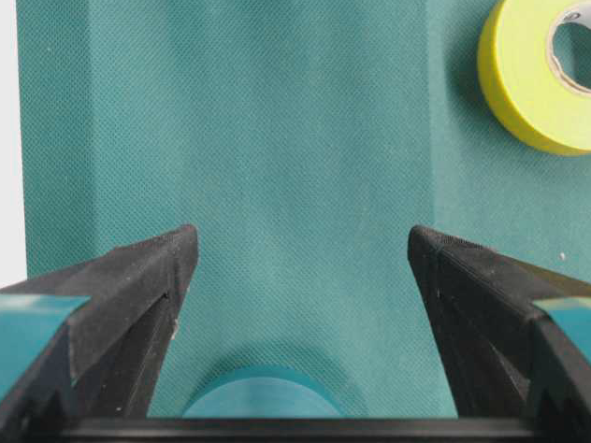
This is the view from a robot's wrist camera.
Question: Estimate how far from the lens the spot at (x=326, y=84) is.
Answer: Approximately 229 mm

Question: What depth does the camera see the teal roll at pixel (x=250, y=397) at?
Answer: Approximately 225 mm

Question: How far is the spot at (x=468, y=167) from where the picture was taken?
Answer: Approximately 231 mm

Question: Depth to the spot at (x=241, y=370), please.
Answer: Approximately 225 mm

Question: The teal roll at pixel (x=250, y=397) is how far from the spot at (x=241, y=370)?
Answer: Approximately 11 mm

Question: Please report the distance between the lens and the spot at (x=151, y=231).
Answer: Approximately 225 mm

